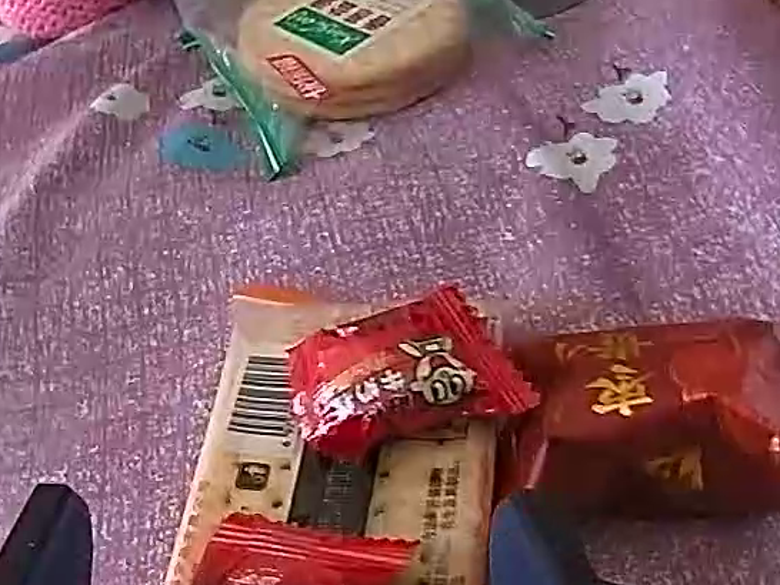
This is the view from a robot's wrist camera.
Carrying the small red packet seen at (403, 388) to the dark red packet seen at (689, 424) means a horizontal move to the right in the frame.
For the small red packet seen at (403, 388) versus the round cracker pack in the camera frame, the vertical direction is down.
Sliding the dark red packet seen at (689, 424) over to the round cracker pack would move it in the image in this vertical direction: up.
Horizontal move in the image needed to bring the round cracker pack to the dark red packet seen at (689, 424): right.
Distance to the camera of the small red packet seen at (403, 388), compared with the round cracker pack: closer.
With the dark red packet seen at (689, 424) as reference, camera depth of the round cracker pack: farther.
